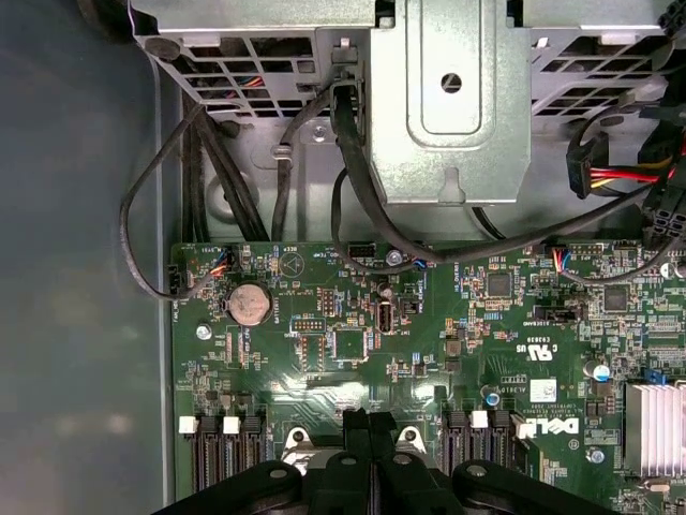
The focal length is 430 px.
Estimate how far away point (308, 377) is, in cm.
21.1
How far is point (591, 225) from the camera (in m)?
0.220
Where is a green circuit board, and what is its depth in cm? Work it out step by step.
Location: (418, 343)
Edge pixels: (172, 326), (624, 385)
Span in pixels = sqrt((624 - 172)^2 + (385 - 326)^2) = 456 px
Actual span ≈ 22.8 cm
Distance from the camera = focal length * actual span / span in pixels = 430 * 22.8 / 456 = 21.5 cm
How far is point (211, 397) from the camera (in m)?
0.211
